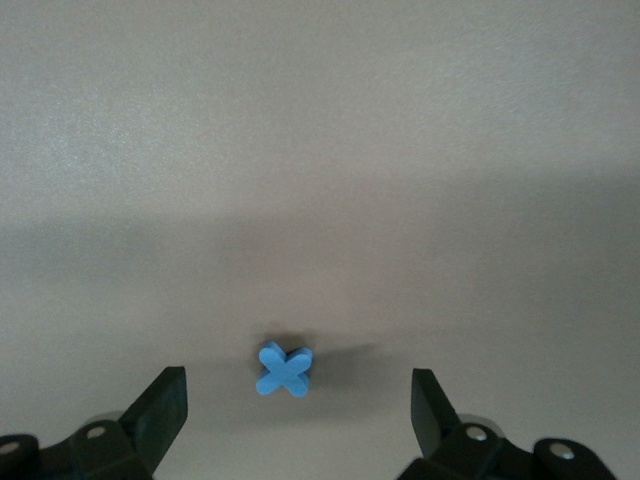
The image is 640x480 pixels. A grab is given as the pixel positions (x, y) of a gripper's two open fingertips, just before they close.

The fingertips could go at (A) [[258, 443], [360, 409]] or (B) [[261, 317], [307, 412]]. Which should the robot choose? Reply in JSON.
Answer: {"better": "B", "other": "misses"}

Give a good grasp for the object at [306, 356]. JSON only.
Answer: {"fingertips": [[238, 360], [334, 375]]}

